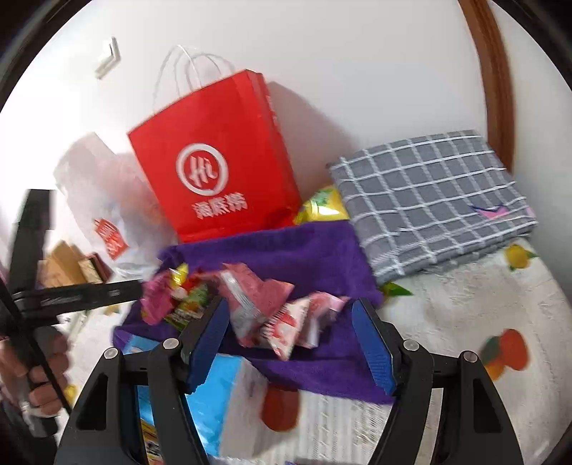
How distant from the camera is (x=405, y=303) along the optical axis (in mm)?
209

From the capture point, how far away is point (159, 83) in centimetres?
28.8

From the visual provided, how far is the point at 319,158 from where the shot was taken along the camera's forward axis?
0.384 m

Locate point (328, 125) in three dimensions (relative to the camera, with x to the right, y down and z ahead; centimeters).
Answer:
(6.7, -20.9, 34.5)

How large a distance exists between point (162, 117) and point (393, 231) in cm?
35.4

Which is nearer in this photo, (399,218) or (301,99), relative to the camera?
(399,218)

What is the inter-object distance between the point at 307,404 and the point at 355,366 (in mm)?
59

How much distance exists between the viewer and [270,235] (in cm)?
33.2

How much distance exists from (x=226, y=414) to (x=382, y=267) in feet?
0.671

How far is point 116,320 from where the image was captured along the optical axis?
0.303 metres

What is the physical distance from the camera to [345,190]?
1.018 feet

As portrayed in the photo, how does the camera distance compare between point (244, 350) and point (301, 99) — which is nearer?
point (244, 350)

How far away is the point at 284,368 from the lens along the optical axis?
0.159 meters

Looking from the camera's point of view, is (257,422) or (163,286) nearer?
(257,422)

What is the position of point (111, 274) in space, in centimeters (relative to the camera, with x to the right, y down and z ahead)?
(-71.3, 12.2, 66.0)

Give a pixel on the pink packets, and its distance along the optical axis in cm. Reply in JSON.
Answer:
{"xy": [272, 308], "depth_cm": 20.9}

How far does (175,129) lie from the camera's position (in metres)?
0.255

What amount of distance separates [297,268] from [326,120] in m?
0.259
